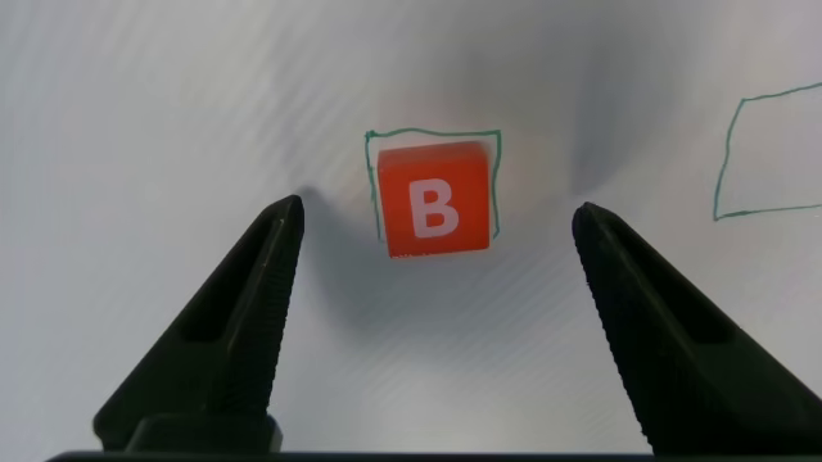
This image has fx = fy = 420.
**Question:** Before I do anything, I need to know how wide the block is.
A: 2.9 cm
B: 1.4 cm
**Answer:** A

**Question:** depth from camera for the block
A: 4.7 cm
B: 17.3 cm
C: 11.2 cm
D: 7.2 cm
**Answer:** C

